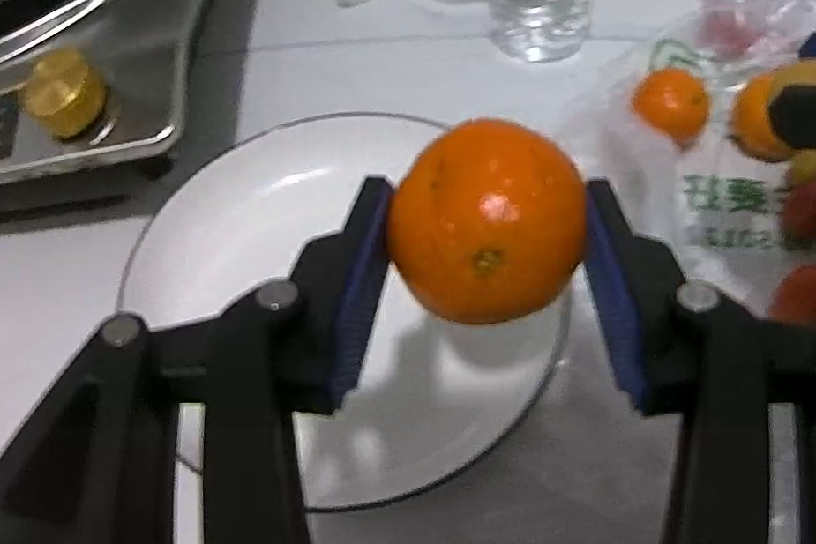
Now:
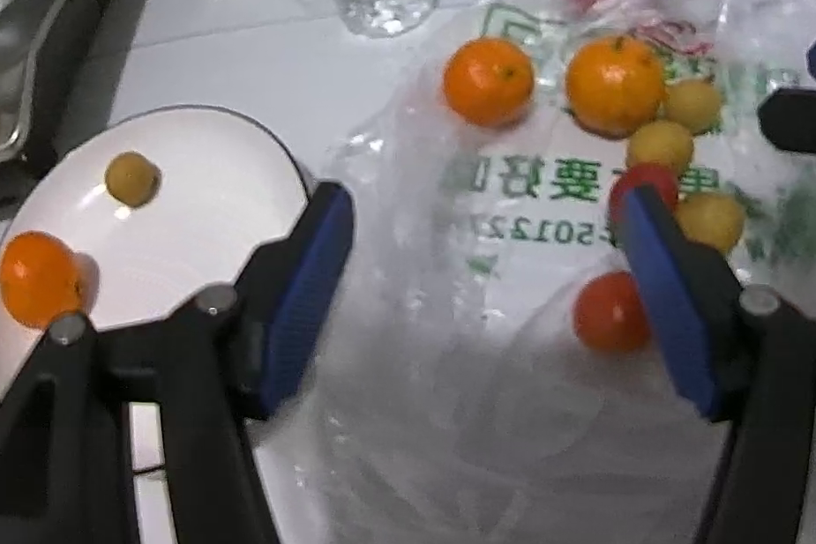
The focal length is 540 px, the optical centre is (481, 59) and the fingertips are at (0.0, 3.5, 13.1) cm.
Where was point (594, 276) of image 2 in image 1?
[784, 275]
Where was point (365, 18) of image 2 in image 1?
[519, 43]
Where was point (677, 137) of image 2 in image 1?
out of view
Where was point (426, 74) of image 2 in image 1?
[614, 98]
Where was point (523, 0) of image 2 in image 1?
[687, 38]
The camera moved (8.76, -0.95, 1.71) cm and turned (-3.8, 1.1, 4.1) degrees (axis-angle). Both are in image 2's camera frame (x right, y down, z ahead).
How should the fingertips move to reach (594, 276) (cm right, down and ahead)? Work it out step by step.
Match in image 1: (784, 275)
Lens distortion: too large to triangulate
Depth ≈ 18.6 cm
Right of the camera ≈ 4.2 cm
Down from the camera ≈ 8.1 cm
From the fingertips = (right, down, depth) − fingertips = (4.2, 8.1, 18.6) − (0.0, 3.5, 13.1) = (4.2, 4.6, 5.5) cm
Is that point where the fingertips would close? no
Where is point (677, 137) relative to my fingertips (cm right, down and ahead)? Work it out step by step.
Match in image 1: out of view, so can't triangulate
Depth ≈ 20.4 cm
Right of the camera ≈ 7.8 cm
Down from the camera ≈ 3.1 cm
From the fingertips = (right, down, depth) − fingertips = (7.8, 3.1, 20.4) − (0.0, 3.5, 13.1) = (7.8, -0.4, 7.3) cm
Is that point where the fingertips would close? no
